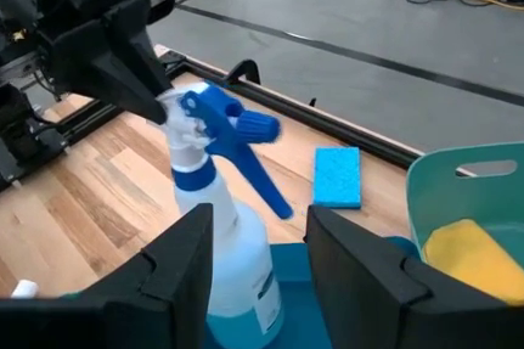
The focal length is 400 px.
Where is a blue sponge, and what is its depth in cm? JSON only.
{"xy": [338, 174], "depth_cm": 56.3}
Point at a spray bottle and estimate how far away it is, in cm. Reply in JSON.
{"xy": [212, 127], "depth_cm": 22.9}
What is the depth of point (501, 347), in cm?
4.1
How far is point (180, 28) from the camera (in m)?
3.17
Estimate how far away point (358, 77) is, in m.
2.21
